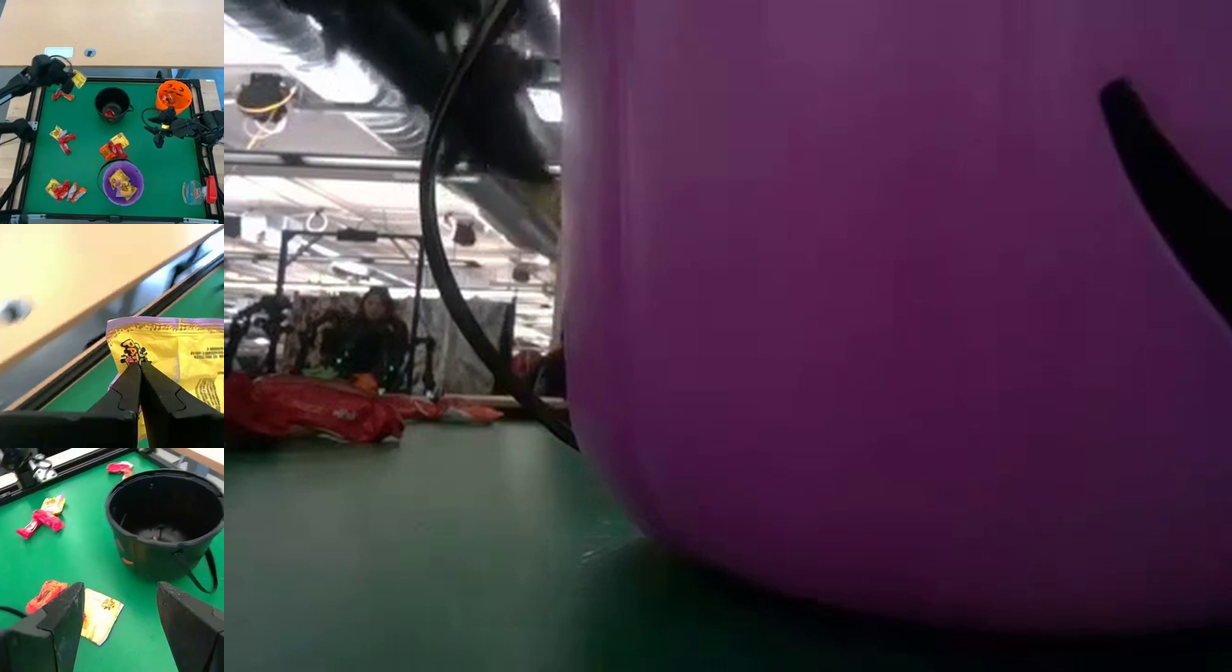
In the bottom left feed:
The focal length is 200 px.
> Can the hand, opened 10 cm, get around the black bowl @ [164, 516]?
No.
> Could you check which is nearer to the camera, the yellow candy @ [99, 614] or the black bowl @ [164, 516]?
The yellow candy is nearer the lens.
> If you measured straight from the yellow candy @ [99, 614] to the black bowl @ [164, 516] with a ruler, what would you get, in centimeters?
Looks like 23.4 cm.
